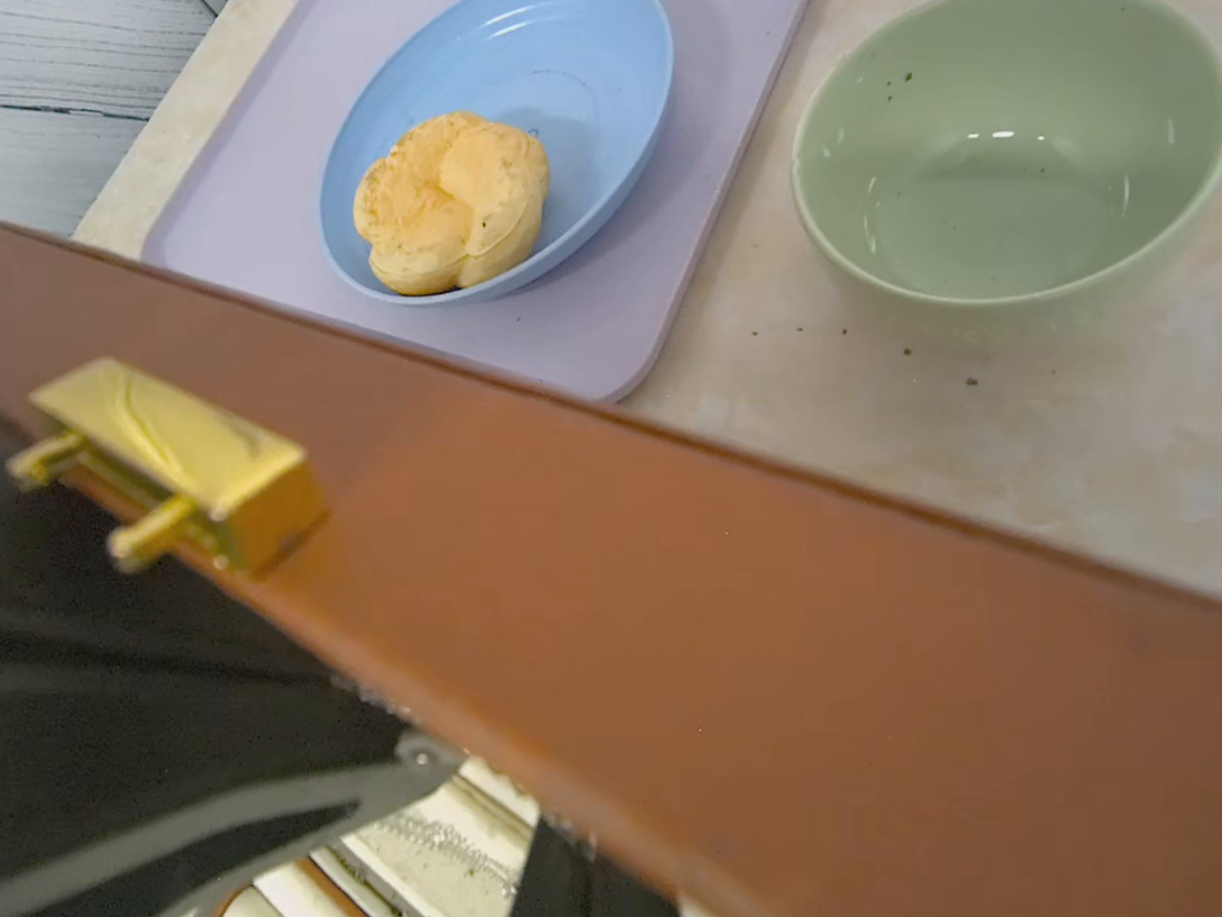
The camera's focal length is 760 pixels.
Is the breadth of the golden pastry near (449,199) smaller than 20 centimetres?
Yes
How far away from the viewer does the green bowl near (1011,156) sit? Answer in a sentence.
The depth of the green bowl near (1011,156) is 25.9 centimetres.
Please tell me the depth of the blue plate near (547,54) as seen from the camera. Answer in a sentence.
From where the picture was taken, the blue plate near (547,54) is about 39.2 centimetres away.
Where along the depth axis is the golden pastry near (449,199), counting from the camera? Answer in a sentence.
The range from the camera to the golden pastry near (449,199) is 33.5 centimetres.
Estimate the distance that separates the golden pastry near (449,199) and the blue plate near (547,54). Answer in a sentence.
The estimated distance from the blue plate near (547,54) to the golden pastry near (449,199) is 10.8 centimetres.
